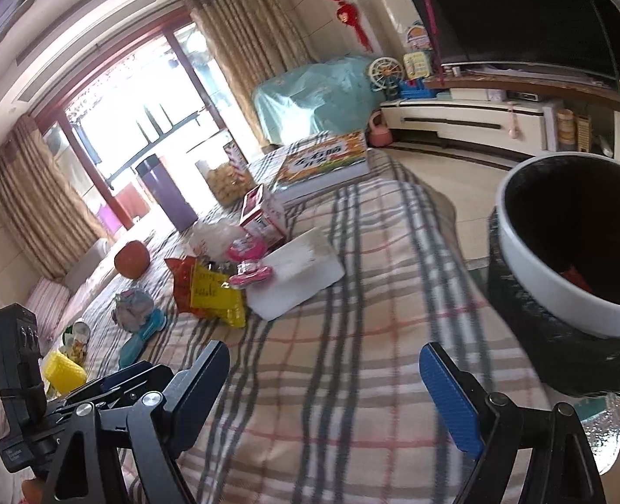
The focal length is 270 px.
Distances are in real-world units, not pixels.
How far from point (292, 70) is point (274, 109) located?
536 millimetres

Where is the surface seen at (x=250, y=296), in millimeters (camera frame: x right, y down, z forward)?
(-48, 36, 213)

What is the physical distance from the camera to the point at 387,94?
1599 mm

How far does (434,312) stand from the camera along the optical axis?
15.0 centimetres

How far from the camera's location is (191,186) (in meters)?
3.546

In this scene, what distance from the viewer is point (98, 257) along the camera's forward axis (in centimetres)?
182.7

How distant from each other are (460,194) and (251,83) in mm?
2120

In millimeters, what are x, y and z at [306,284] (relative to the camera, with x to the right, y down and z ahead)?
(-3, 25, 210)

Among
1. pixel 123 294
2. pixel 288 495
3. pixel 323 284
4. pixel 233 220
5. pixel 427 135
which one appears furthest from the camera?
pixel 427 135

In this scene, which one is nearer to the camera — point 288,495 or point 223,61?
point 288,495

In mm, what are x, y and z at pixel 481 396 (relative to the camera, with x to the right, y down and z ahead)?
(55, 45, 64)

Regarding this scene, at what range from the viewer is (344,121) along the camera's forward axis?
164.7cm

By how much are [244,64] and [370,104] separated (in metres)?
1.328

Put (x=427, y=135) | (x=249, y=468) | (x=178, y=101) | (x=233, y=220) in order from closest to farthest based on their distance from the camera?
(x=249, y=468) → (x=233, y=220) → (x=427, y=135) → (x=178, y=101)

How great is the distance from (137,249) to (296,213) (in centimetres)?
41.3

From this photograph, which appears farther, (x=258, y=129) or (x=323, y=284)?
(x=258, y=129)

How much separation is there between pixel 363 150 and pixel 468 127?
3.897ft

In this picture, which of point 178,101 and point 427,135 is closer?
point 427,135

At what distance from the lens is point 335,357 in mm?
167

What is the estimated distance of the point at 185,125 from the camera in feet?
10.859

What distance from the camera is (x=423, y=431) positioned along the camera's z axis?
10.2 centimetres

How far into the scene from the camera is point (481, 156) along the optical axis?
1155mm

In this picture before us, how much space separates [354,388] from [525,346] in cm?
11.5
